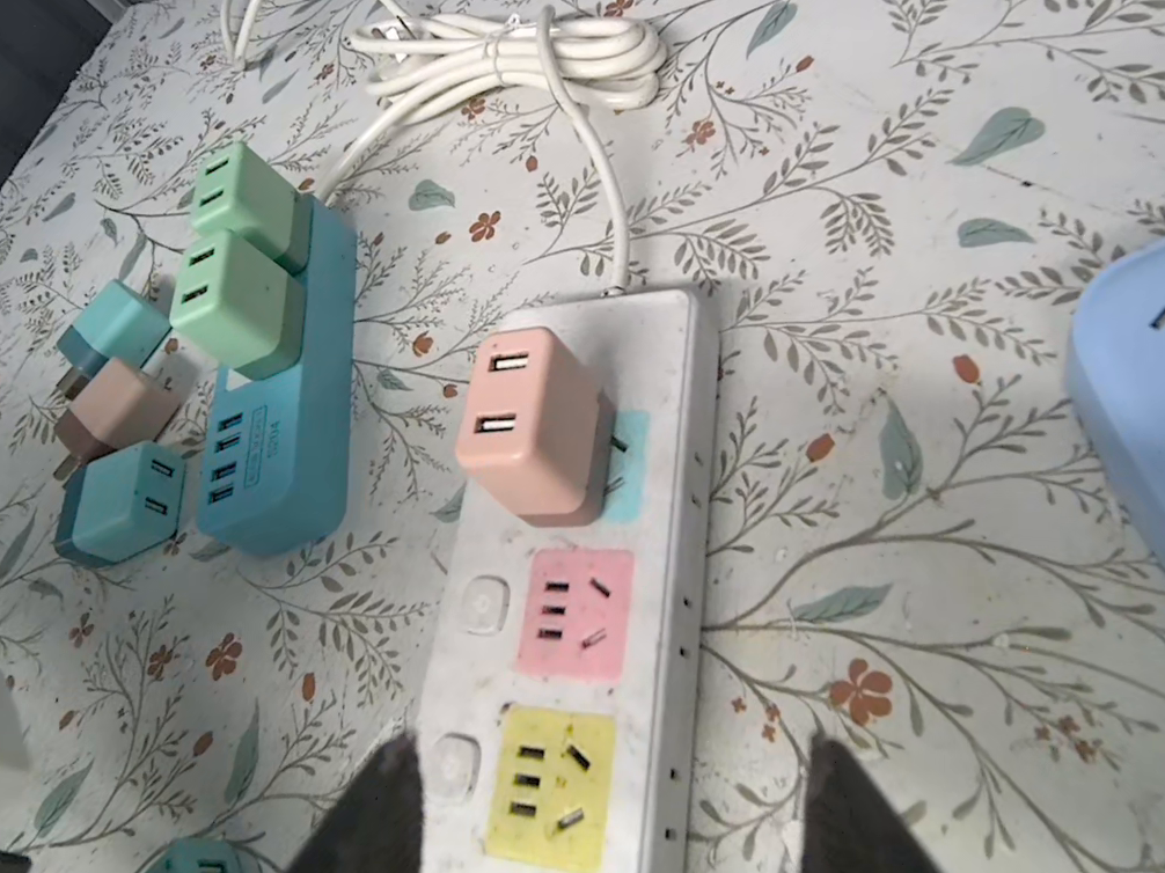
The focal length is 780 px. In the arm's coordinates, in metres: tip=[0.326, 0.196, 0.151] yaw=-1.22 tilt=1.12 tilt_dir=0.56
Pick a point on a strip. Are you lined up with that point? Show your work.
Strip: at (468, 610)
Going straight down, the gripper lands at: (817, 851)
Error right in the picture: about -0.091 m
Error up in the picture: about 0.061 m
Picture right, in the arm's axes = (cos(yaw), sin(yaw)) = (cos(-1.22), sin(-1.22)) = (0.344, -0.939)
Picture up, in the arm's axes = (-sin(yaw), cos(yaw)) = (0.939, 0.344)
Move = error right * picture right + error up * picture up = -0.091 * (0.344, -0.939) + 0.061 * (0.939, 0.344) = (0.026, 0.106) m
New position = tip + move = (0.326, 0.196) + (0.026, 0.106) = (0.352, 0.302) m
Distance to move = sqrt(0.026^2 + 0.106^2) = 0.109 m
Lined up (within 0.02 m)? 0.109 >= 0.02, so no
